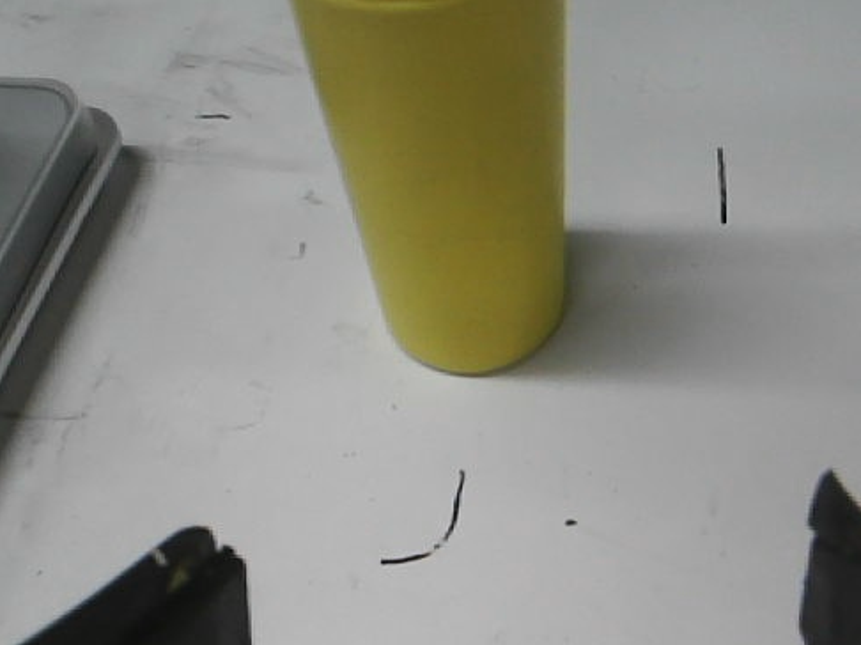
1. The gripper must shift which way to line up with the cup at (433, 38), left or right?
Left
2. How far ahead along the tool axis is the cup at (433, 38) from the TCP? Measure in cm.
9.1 centimetres
